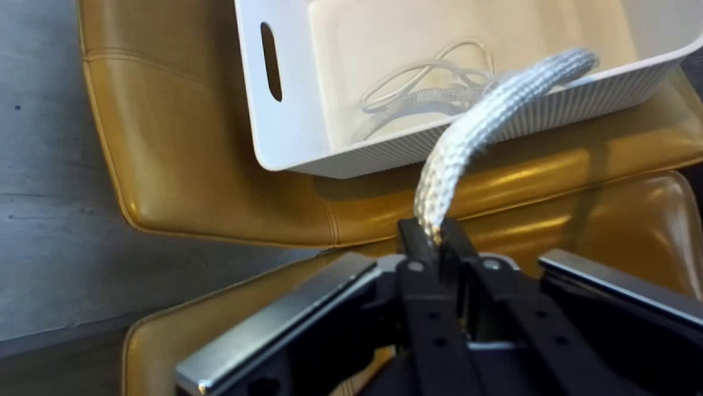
Q1. For the log: distance between point 680,97 and point 353,194? [m] Just the number.
A1. 0.37

Q2. Pick the farther one: point 353,194 or point 686,44.
A2. point 353,194

Q3. Looking at this photo, what's the depth of point 499,145? [m] Just the number.
A3. 0.50

Q4. Depth to point 680,97, please. [m] Just the number.
A4. 0.44

